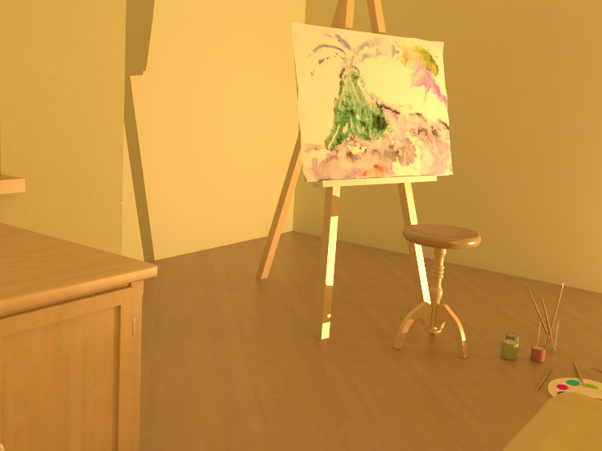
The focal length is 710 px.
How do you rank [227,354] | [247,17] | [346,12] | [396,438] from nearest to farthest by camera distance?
[396,438] < [227,354] < [346,12] < [247,17]

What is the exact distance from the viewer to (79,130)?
7.50 feet

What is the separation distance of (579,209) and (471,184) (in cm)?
72

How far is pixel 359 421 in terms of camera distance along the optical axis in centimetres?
254

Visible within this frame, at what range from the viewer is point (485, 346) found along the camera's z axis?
3391mm

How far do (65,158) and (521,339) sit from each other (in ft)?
7.71

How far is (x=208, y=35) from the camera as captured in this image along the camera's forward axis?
467 centimetres

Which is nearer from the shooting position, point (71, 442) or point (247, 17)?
point (71, 442)

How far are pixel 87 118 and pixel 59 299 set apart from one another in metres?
0.99

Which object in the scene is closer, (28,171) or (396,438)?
(28,171)

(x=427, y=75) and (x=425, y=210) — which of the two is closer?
(x=427, y=75)

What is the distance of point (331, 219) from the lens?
3384mm

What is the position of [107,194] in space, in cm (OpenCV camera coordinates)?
(-66, -11, 242)

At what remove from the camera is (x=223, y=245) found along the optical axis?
5.14m

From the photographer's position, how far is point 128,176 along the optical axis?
4311 millimetres

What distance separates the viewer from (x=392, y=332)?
3.51 metres

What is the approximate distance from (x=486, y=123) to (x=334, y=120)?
1.82 metres

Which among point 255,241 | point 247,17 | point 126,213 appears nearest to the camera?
point 126,213

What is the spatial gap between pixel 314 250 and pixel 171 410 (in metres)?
2.74

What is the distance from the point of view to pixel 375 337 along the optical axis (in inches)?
135

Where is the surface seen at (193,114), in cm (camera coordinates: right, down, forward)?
(-71, -73, 468)

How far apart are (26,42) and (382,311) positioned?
2370mm

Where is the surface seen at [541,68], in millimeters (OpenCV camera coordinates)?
(1529, -1000, 4524)
